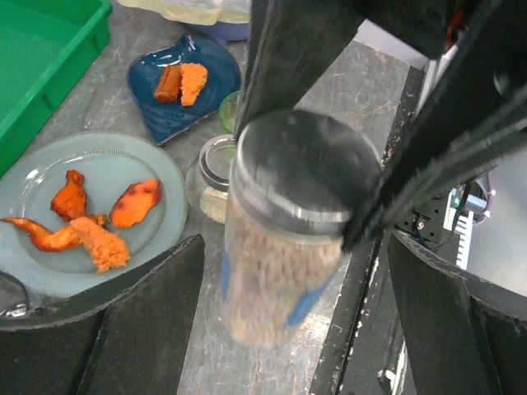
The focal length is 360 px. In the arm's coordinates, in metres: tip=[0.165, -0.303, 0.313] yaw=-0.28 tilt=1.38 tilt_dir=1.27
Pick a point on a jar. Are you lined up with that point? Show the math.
Jar: pixel (306, 164)
Spot straight below the gripper: (295, 244)
Offset right in the image ~ -0.001 m
Offset up in the image ~ 0.014 m
Image right, in the arm's axes = (cos(yaw), sin(yaw)) = (cos(-0.28), sin(-0.28)) = (0.961, -0.276)
Image up, in the arm's axes = (-sin(yaw), cos(yaw)) = (0.276, 0.961)
Move = offset right * image right + offset up * image up = -0.001 * (0.961, -0.276) + 0.014 * (0.276, 0.961) = (0.003, 0.014) m
Target = tip + move = (0.165, -0.303) + (0.003, 0.014) = (0.168, -0.289) m
Length of the move = sqrt(0.003**2 + 0.014**2) = 0.014 m
Lined up (within 0.02 m)? 0.014 < 0.02, so yes
